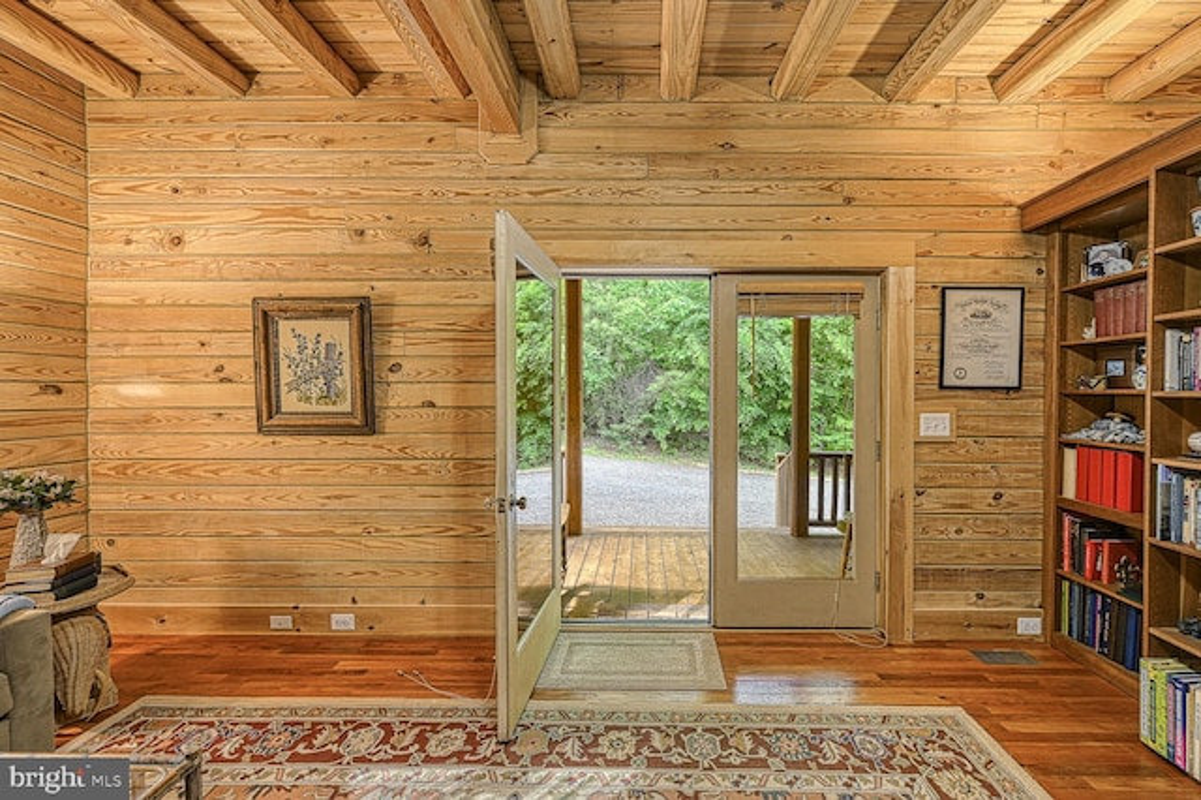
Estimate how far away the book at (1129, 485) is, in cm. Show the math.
Opposite edges: (1129, 452), (1129, 512)
True size: about 27.1 cm
Size in pixels = 512 - 452 = 60 px
Focal length: about 660 px
Depth = focal length * true size / size in pixels = 660 * 27.1 / 60 = 298.1 cm
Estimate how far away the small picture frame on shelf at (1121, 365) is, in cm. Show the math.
Opposite edges: (1102, 366), (1147, 366)
True size: about 22.4 cm
Size in pixels = 1147 - 1102 = 45 px
Depth = focal length * true size / size in pixels = 660 * 22.4 / 45 = 328.5 cm
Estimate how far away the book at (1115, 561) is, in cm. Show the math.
Opposite edges: (1094, 564), (1140, 564)
True size: about 21.6 cm
Size in pixels = 1140 - 1094 = 46 px
Depth = focal length * true size / size in pixels = 660 * 21.6 / 46 = 309.9 cm
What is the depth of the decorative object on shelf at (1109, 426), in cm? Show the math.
Opposite edges: (1064, 435), (1144, 440)
True size: about 38.7 cm
Size in pixels = sqrt((1144 - 1064)^2 + (440 - 435)^2) = 80 px
Depth = focal length * true size / size in pixels = 660 * 38.7 / 80 = 319.3 cm
